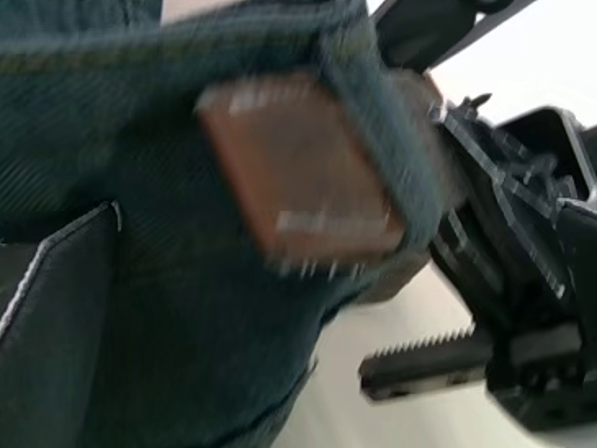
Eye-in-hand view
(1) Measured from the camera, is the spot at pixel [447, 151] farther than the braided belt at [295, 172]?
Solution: yes
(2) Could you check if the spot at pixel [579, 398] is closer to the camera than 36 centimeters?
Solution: yes
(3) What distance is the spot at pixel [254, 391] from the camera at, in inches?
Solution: 5.5
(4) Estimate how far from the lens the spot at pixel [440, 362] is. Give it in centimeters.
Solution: 20.0
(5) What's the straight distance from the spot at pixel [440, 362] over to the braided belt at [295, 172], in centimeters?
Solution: 12.7
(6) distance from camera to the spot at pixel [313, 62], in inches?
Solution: 3.5
